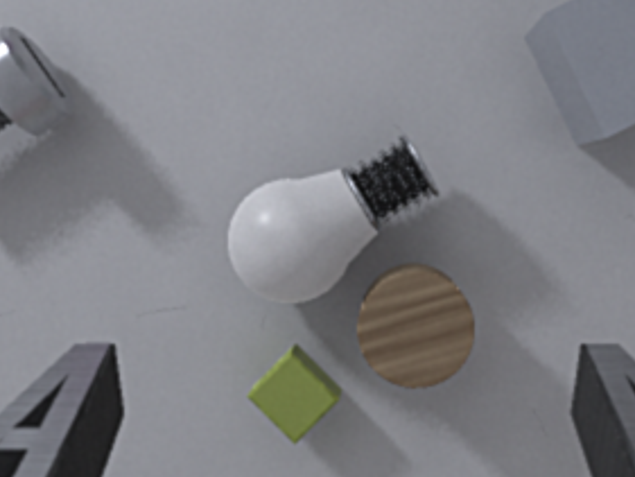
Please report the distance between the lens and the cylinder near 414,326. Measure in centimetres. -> 30.0
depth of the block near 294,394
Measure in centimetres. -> 31.9
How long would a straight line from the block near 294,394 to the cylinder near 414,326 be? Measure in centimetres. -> 5.2
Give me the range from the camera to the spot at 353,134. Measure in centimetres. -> 33.1
